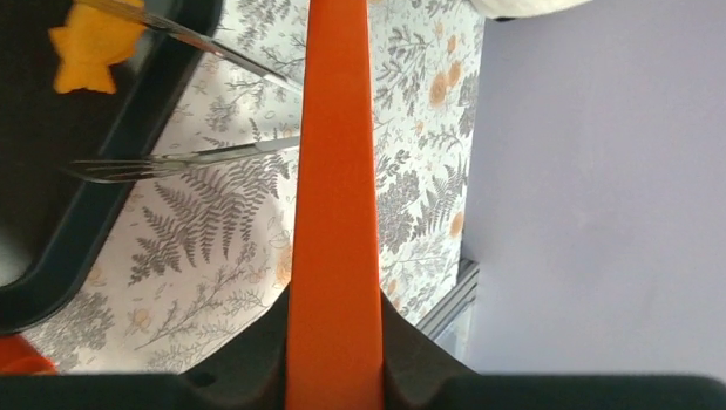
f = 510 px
Which object lies further away from the lens, the point at (393, 260) or the point at (460, 173)?
(A) the point at (393, 260)
(B) the point at (460, 173)
B
I want to know how far the point at (66, 325) is from the camera.
(A) 29.8 centimetres
(B) 45.5 centimetres
A
camera to the point at (504, 229) distance pls
(A) 84.3 centimetres
(B) 119.3 centimetres
(C) 168.6 centimetres
A
Which has the larger depth value, the point at (4, 284) or the point at (110, 302)?
(A) the point at (110, 302)
(B) the point at (4, 284)
A
Say the depth of the point at (604, 286).
(A) 78.3 centimetres
(B) 38.1 centimetres
A
how far is it the point at (504, 229) to the point at (393, 260)
(A) 41.3 centimetres
(B) 58.3 centimetres
(C) 29.2 centimetres
C
